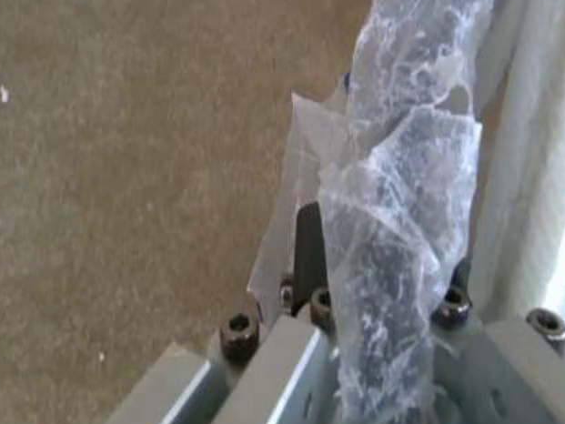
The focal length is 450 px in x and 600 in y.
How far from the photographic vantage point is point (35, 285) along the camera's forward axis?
317 mm

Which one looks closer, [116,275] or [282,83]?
[116,275]

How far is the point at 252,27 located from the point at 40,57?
0.654ft

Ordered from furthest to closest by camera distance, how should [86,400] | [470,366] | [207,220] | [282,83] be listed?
1. [282,83]
2. [207,220]
3. [86,400]
4. [470,366]

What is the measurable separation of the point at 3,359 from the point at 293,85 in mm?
289

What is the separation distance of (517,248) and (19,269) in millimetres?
319

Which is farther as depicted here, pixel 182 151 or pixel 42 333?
pixel 182 151

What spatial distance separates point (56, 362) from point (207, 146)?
0.168 m

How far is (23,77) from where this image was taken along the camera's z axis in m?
0.399

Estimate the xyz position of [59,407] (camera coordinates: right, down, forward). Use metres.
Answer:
(-0.136, 0.090, 0.285)

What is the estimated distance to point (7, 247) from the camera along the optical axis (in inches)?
12.88

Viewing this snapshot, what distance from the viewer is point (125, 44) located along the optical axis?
433 millimetres

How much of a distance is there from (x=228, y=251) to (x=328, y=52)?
0.716 ft

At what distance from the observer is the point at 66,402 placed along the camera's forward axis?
0.940 feet

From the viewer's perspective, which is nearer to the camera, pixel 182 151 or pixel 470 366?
pixel 470 366

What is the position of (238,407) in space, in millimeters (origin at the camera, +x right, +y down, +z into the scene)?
(-7, 24, 74)

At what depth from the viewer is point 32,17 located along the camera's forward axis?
17.06 inches

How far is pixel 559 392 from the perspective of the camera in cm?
7.0

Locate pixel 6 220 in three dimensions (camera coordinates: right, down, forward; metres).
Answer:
(-0.199, 0.004, 0.337)

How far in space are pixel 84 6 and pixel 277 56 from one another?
19.4cm

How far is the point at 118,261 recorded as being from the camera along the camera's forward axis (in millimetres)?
332

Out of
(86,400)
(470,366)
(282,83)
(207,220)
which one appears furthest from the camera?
(282,83)

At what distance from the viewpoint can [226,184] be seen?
374 mm
